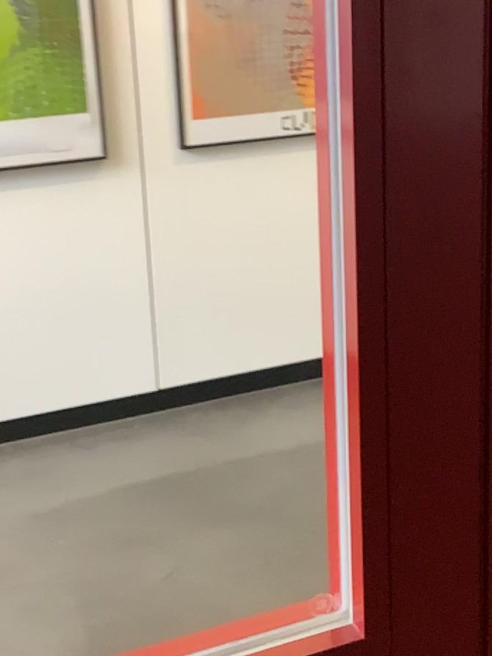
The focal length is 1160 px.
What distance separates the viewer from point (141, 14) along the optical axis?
3.32 metres

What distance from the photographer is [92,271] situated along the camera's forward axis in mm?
3551

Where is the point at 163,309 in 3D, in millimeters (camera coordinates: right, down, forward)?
(-255, -60, 3671)

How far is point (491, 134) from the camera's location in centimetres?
73

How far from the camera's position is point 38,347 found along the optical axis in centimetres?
357

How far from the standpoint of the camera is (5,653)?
8.72 feet

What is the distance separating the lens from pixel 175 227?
359 centimetres

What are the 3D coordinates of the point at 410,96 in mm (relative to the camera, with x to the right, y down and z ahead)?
(99, -140, 693)

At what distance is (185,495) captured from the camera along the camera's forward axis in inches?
130

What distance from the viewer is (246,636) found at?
82 centimetres

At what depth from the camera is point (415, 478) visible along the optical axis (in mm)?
787

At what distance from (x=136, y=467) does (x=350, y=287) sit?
110 inches

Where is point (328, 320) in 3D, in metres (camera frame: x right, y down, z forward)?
(0.05, -0.01, 0.75)
